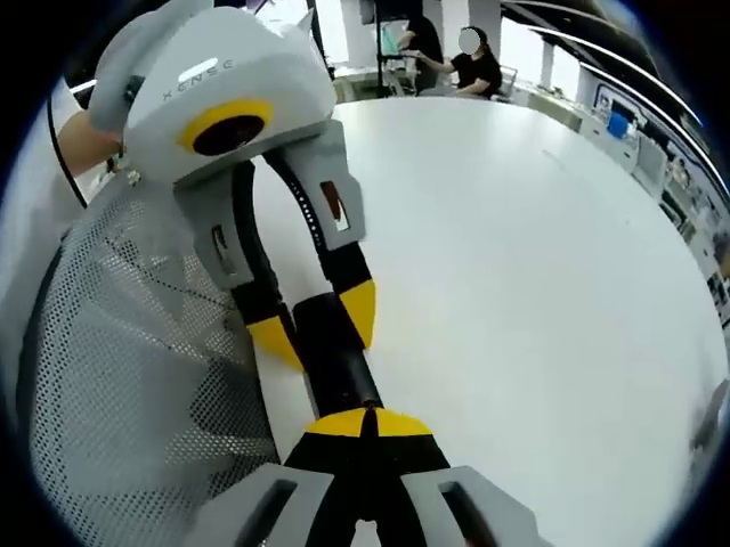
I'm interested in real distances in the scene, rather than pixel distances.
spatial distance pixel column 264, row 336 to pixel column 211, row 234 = 6.6 cm
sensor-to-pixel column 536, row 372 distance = 13.6 cm
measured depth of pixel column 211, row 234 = 10.3 cm
